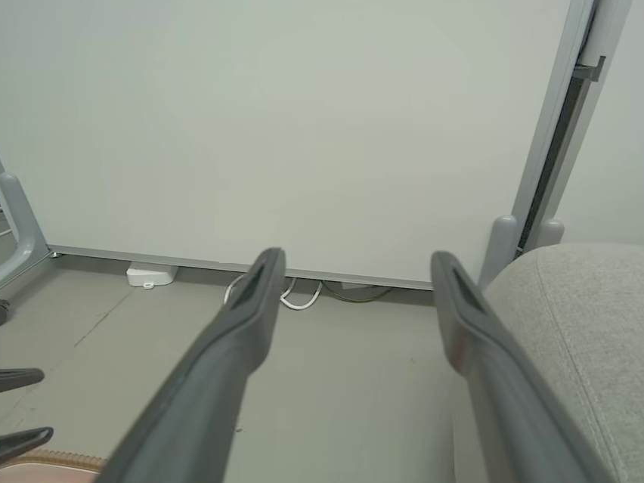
Could you figure out which of pixel (209, 114) and pixel (153, 310) is farther away?
Answer: Pixel (153, 310) is the farther one.
Report the depth value at pixel (256, 393).
Answer: Somewhere near 60.5cm.
How far does the camera sit from pixel (159, 146)?
Answer: Roughly 66.9cm from the viewpoint.
